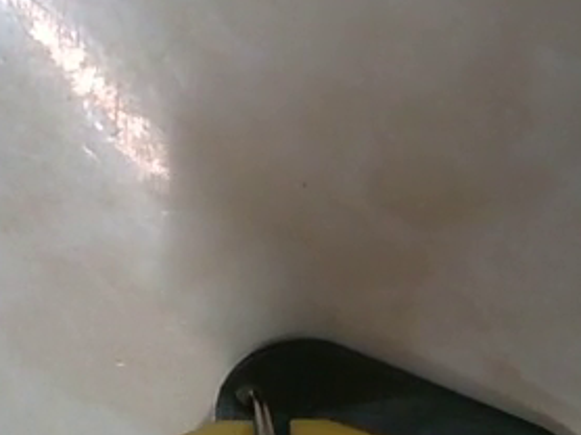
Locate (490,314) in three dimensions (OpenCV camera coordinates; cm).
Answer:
(2.3, 1.1, 9.6)

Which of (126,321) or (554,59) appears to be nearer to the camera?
(554,59)

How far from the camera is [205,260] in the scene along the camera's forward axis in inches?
3.79

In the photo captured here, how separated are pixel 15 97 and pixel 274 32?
3.0 cm

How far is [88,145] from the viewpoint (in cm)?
9.0

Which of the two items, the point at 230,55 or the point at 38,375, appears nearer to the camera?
the point at 230,55

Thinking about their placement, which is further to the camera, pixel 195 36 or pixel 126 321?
pixel 126 321

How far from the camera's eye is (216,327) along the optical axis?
10.1 cm

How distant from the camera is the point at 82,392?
0.110m

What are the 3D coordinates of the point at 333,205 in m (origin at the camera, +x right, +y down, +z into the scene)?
(0.005, -0.001, 0.091)

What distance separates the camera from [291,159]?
8.8cm

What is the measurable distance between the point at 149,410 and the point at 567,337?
0.176 feet

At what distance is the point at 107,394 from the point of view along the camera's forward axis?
109 mm

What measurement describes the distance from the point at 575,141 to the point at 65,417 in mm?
75

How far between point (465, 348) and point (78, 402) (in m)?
0.051

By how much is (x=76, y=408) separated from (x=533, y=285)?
61 millimetres

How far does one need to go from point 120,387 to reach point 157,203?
29mm

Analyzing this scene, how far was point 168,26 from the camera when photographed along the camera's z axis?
0.082 meters

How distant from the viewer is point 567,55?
0.079 metres

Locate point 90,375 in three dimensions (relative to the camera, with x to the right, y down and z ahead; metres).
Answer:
(-0.026, 0.020, 0.108)

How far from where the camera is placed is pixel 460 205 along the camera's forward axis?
0.292 ft
